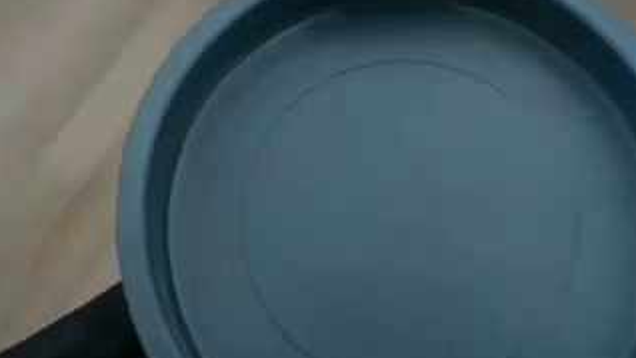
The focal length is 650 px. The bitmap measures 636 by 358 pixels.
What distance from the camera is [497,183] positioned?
69 mm

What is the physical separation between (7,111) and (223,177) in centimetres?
23.4

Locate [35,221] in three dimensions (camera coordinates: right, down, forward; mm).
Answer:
(-110, 16, 259)

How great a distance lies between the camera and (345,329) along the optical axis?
0.07 metres

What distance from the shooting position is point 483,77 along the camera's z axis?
7.2 cm

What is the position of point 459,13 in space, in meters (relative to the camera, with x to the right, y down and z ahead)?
(0.017, -0.019, 0.075)

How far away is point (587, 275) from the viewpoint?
68 mm

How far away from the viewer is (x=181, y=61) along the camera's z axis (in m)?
0.07

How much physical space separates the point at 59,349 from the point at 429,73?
0.05 m

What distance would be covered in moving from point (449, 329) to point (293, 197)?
0.86 inches

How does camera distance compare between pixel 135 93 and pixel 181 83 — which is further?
pixel 135 93

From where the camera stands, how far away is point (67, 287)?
0.824 feet

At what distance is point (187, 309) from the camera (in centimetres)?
7.1

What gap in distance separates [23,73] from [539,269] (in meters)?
0.27

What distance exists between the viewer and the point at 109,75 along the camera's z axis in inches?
11.10

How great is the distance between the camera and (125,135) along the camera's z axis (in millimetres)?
273

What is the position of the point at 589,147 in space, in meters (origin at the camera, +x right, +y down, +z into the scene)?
(0.030, -0.004, 0.070)

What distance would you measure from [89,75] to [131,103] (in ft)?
0.07
